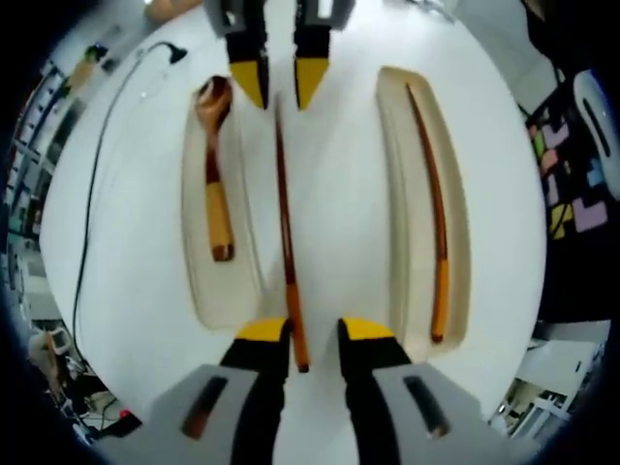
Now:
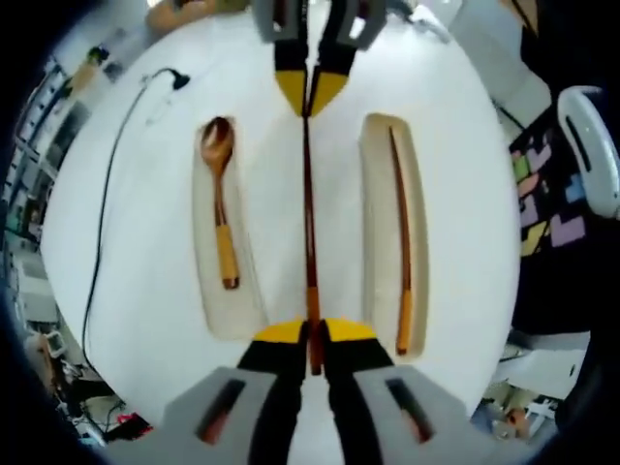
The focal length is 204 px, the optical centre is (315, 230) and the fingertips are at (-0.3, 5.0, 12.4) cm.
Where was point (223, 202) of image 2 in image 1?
[216, 160]
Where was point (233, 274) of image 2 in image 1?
[226, 240]
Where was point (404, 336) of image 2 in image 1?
[440, 320]
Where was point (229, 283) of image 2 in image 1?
[220, 253]
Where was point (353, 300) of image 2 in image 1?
[377, 284]
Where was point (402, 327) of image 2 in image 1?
[437, 310]
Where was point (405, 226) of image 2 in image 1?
[436, 187]
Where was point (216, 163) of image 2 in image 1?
[211, 118]
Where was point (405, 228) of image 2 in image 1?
[436, 190]
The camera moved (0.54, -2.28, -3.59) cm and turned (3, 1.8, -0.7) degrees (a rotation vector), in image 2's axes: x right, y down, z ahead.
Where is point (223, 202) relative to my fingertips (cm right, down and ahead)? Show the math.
In image 1: (216, 160)
Lens distortion: too large to triangulate
Depth ≈ 17.8 cm
Right of the camera ≈ -8.8 cm
Down from the camera ≈ -2.6 cm
From the fingertips = (right, down, depth) - fingertips = (-8.8, -2.6, 17.8) - (-0.3, 5.0, 12.4) = (-8.5, -7.6, 5.4) cm
Between the fingers? no
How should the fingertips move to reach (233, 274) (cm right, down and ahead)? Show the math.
In image 1: (226, 240)
Lens distortion: too large to triangulate
Depth ≈ 15.6 cm
Right of the camera ≈ -6.8 cm
Down from the camera ≈ 3.6 cm
From the fingertips = (right, down, depth) - fingertips = (-6.8, 3.6, 15.6) - (-0.3, 5.0, 12.4) = (-6.5, -1.4, 3.2) cm
Between the fingers? no
